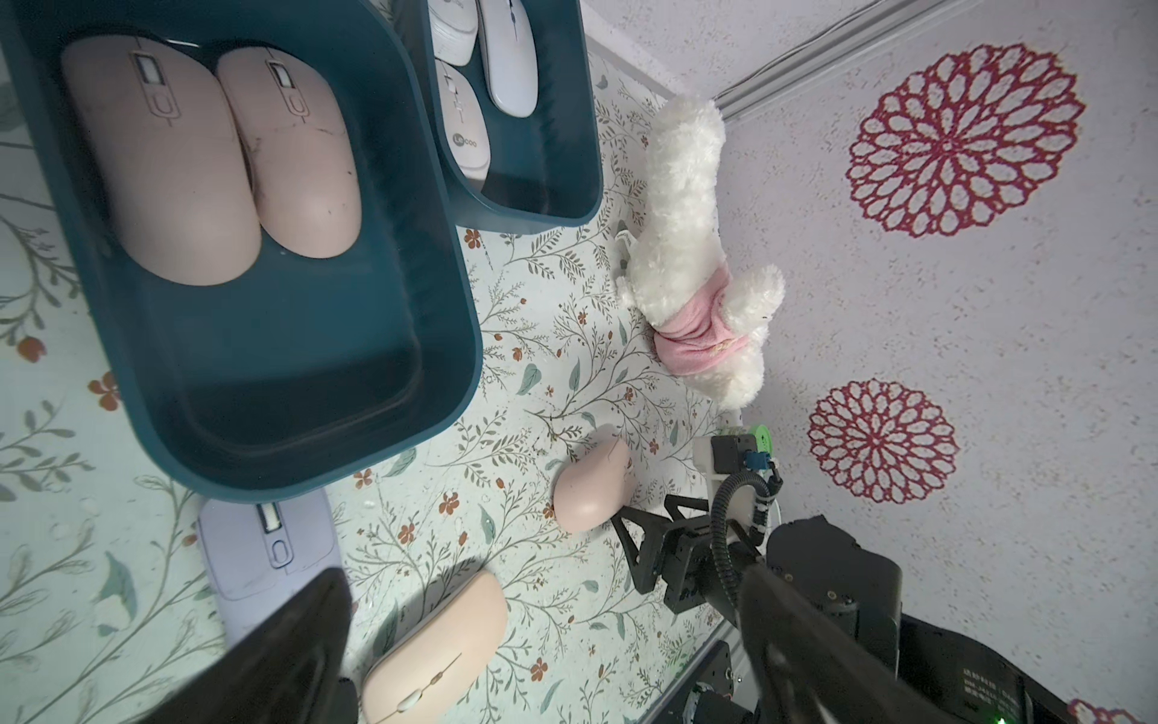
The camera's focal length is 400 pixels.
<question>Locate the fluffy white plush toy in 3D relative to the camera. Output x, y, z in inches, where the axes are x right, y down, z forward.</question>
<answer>(6.2, -1.8, 16.1)</answer>
